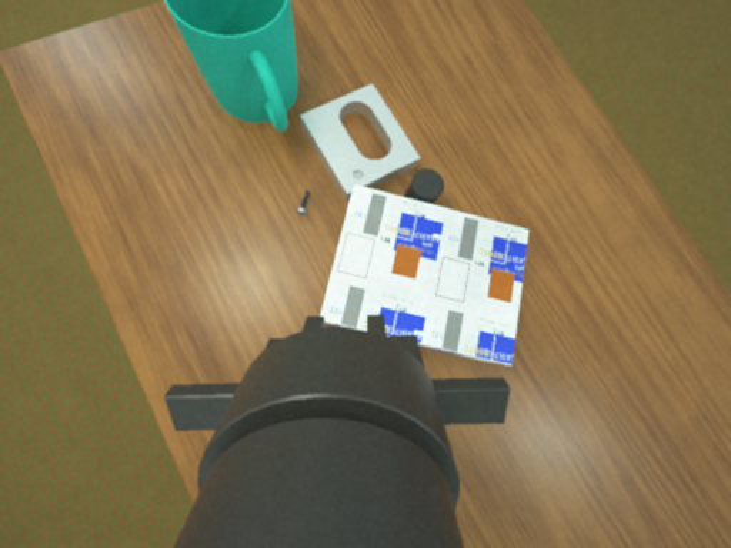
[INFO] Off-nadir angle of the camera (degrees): 13
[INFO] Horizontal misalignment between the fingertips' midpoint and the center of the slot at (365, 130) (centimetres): 18
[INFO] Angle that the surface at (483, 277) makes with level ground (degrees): 0
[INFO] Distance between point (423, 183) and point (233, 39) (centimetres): 17
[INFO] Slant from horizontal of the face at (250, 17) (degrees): 88
